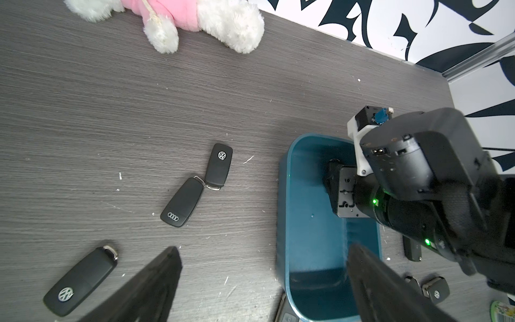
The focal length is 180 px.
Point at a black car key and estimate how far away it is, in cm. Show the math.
Location: (79, 282)
Opposite edges: (71, 268), (92, 291)
Span in pixels = sqrt((92 - 71)^2 + (291 - 268)^2) = 31 px
Real span: about 3.4 cm
Depth = focal length * real span / span in pixels = 180 * 3.4 / 31 = 19.7 cm
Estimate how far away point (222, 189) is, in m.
0.29
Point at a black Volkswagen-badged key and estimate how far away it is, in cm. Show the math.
Location: (219, 164)
Opposite edges: (208, 164), (228, 169)
Span in pixels = sqrt((228 - 208)^2 + (169 - 164)^2) = 21 px
Real span: about 3.3 cm
Depth = focal length * real span / span in pixels = 180 * 3.3 / 21 = 28.3 cm
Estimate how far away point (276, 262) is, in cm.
28.5
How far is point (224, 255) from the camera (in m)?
0.27
